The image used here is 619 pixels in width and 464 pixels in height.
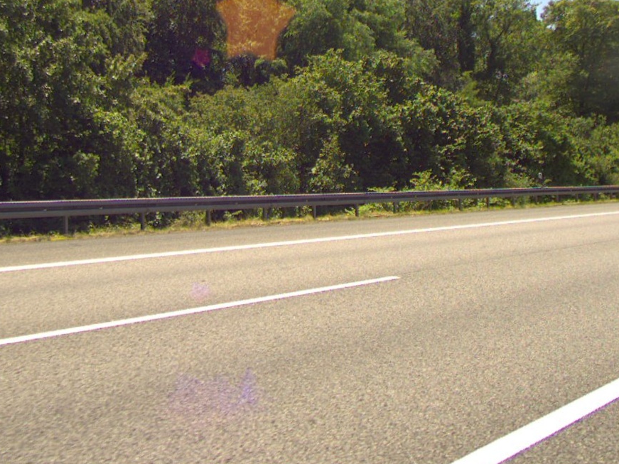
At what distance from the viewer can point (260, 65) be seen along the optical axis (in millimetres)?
54739

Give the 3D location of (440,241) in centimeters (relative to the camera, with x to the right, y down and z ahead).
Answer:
(249, 14, 1443)

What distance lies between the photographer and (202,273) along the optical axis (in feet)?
30.7

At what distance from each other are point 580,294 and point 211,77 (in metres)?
41.1

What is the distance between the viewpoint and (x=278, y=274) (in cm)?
951

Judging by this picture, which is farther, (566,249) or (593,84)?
(593,84)

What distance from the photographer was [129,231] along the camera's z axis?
585 inches

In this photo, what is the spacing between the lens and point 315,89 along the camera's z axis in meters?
28.8

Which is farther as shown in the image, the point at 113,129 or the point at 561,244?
the point at 113,129

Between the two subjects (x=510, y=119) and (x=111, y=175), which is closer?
(x=111, y=175)

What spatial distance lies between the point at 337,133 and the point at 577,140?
17.8 m

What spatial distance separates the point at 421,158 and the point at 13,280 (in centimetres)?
2662

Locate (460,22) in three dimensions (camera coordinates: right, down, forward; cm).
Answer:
(1560, -2125, 7606)

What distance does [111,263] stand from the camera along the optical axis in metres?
10.1

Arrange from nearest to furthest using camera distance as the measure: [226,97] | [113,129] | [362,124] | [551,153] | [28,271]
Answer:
[28,271]
[113,129]
[226,97]
[362,124]
[551,153]

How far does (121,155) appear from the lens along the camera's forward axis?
18592 mm

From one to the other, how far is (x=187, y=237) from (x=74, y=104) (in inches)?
276

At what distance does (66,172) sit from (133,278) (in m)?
9.18

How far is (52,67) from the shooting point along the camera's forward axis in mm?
17101

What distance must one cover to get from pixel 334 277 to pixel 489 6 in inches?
2786

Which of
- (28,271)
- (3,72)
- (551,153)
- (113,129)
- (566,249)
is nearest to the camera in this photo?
(28,271)

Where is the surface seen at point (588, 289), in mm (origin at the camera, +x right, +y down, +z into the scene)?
(3235, 625, 9085)

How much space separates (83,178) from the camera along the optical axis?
1696 cm
